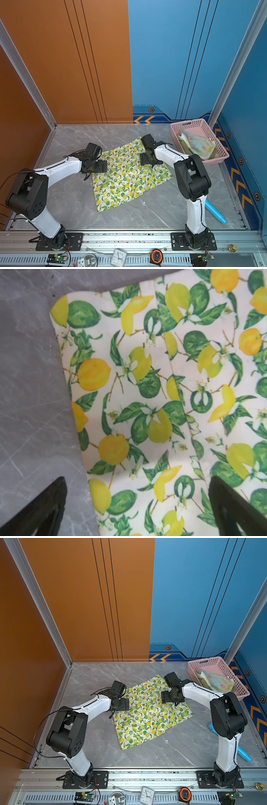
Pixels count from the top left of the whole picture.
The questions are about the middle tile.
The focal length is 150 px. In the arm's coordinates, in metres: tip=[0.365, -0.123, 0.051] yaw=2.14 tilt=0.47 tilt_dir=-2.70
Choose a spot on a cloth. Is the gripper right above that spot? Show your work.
Cloth: pixel (196, 379)
Going straight down, the gripper lands at: (137, 463)
Error right in the image ≈ 0.051 m
Error up in the image ≈ 0.067 m
Image right, in the arm's axes = (cos(yaw), sin(yaw)) = (cos(2.14), sin(2.14)) = (-0.539, 0.842)
Image up, in the arm's axes = (-sin(yaw), cos(yaw)) = (-0.842, -0.539)
Move = error right * image right + error up * image up = 0.051 * (-0.539, 0.842) + 0.067 * (-0.842, -0.539) = (-0.084, 0.007) m
Target = tip + move = (0.365, -0.123) + (-0.084, 0.007) = (0.281, -0.116) m
Distance to move = sqrt((-0.084)^2 + 0.007^2) = 0.084 m
Lined up (within 0.02 m)? 0.084 >= 0.02, so no
